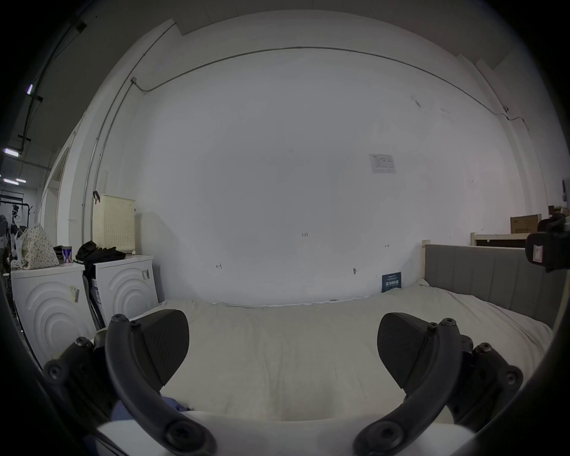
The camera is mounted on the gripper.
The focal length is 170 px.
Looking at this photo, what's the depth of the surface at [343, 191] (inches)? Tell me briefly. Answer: 44.9 in from the camera.
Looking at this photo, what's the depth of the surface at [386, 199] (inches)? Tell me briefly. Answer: I'd say 44.0 in.
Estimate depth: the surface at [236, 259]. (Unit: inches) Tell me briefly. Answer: Maybe 45.8 in.
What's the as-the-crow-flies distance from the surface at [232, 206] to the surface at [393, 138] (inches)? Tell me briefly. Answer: Straight line: 57.2 in.
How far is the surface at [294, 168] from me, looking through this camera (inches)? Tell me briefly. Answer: Depth: 45.9 in.
